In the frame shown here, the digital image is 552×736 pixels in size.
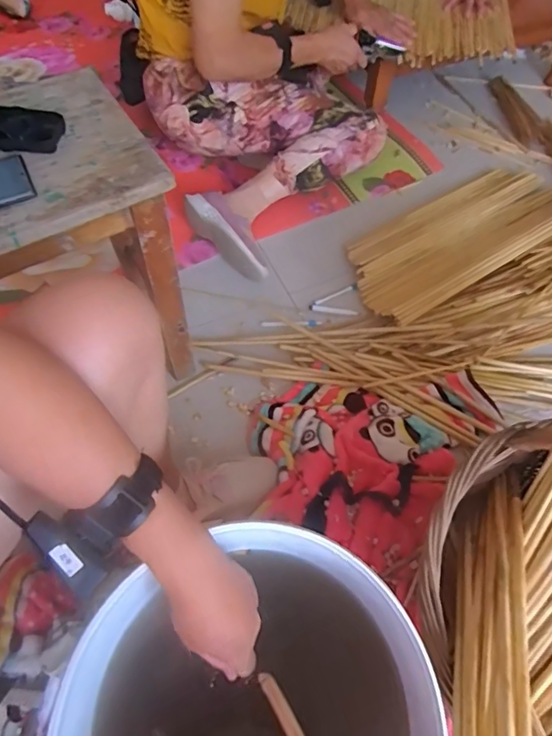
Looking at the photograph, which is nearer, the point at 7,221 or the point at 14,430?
the point at 14,430

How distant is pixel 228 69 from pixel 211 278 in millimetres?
402

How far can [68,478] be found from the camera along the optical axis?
354mm

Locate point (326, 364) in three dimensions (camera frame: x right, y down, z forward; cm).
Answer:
(9.4, -0.8, 90.0)

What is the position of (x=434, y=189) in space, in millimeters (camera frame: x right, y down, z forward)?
(382, -430, 1155)

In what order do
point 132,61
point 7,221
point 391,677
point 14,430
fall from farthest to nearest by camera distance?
point 132,61 > point 7,221 > point 391,677 > point 14,430

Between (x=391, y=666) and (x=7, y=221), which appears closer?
(x=391, y=666)

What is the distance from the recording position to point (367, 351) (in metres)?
0.913

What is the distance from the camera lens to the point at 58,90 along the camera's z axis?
1.958 feet

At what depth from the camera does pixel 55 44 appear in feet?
4.794

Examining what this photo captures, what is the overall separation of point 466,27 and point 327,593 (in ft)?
4.007

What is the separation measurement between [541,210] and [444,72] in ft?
1.910

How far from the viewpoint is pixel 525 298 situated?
95.0cm

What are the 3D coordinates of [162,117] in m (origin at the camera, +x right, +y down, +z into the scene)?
(-0.249, -0.555, 1.067)

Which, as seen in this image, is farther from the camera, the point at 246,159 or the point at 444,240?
the point at 246,159

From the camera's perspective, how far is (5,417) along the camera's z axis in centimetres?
31.8

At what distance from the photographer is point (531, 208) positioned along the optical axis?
111.2cm

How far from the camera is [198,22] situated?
894 millimetres

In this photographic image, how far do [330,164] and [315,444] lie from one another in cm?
61.3

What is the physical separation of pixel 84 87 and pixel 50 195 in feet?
0.620

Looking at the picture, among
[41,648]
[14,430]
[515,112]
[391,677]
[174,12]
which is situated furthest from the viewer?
[515,112]

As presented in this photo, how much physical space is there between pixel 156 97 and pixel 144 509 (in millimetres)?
956

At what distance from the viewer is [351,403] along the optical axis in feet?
2.860
